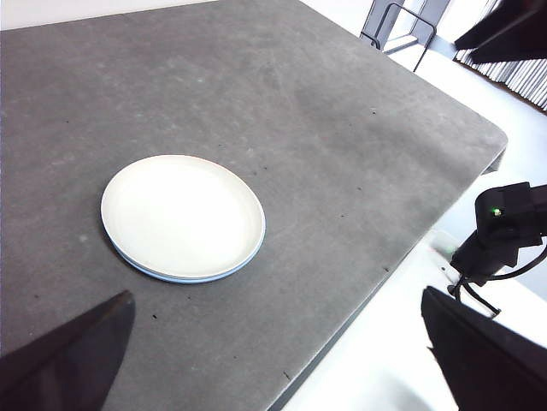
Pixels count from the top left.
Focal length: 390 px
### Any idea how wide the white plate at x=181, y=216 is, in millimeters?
210 mm

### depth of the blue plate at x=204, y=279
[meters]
0.471 m

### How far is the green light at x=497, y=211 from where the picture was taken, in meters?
0.512 m

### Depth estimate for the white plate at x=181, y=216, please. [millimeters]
529 mm

